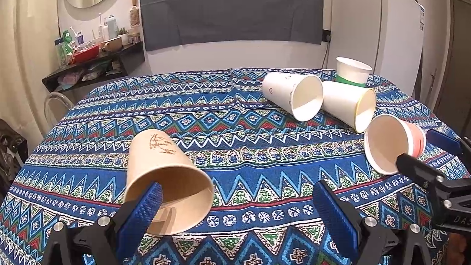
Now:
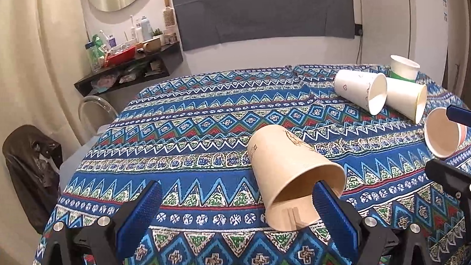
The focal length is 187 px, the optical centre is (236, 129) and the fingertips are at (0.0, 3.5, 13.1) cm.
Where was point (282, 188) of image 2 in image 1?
[128, 188]
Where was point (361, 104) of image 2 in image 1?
[288, 109]
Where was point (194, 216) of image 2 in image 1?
[87, 208]
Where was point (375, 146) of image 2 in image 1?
[289, 157]
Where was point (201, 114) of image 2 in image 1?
[126, 116]
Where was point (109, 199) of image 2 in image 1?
[40, 188]
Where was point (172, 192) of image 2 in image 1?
[79, 185]
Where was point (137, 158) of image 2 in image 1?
[66, 154]
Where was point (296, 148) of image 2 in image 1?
[149, 151]
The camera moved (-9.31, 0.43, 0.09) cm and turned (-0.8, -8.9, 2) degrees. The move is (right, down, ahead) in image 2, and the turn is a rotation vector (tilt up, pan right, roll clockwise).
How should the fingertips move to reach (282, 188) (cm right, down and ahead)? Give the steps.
Same point in image 1: (128, 188)
Lens distortion: too large to triangulate
Depth ≈ 11.4 cm
Right of the camera ≈ 3.0 cm
Down from the camera ≈ 3.8 cm
From the fingertips = (right, down, depth) − fingertips = (3.0, 3.8, 11.4) − (0.0, 3.5, 13.1) = (3.0, 0.3, -1.7) cm
Between the fingers? maybe
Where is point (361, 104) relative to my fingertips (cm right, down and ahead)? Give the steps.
Same point in image 1: (288, 109)
Lens distortion: too large to triangulate
Depth ≈ 26.0 cm
Right of the camera ≈ 21.1 cm
Down from the camera ≈ -4.2 cm
From the fingertips = (right, down, depth) − fingertips = (21.1, -4.2, 26.0) − (0.0, 3.5, 13.1) = (21.1, -7.7, 12.9) cm
Between the fingers? no
